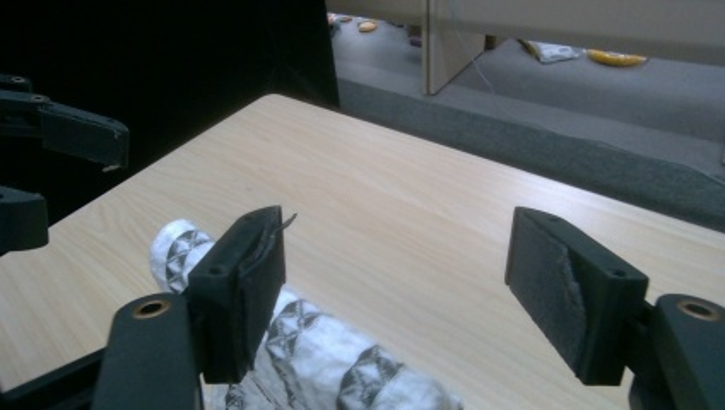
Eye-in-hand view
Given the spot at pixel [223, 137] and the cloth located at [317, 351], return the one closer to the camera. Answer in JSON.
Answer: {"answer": "cloth located at [317, 351]"}
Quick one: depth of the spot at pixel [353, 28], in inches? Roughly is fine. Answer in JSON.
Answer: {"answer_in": 100}
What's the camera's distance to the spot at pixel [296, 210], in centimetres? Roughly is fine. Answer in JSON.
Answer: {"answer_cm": 46}
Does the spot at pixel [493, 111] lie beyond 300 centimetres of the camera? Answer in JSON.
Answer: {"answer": false}
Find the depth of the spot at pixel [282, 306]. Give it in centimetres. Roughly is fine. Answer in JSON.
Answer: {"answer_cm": 14}
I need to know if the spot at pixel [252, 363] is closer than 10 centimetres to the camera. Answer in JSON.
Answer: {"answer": true}
